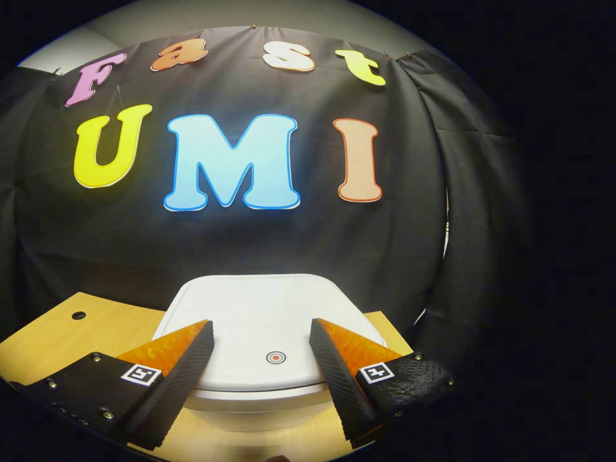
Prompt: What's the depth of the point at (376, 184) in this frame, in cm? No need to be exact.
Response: Roughly 59cm.

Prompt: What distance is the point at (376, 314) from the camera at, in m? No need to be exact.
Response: Maybe 0.64m.

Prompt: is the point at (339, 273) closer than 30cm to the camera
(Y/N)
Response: N

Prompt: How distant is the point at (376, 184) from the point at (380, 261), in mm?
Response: Roughly 274mm.

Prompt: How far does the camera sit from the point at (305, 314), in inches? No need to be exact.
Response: Approximately 8in.

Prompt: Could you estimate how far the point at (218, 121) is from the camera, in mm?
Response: About 426mm.

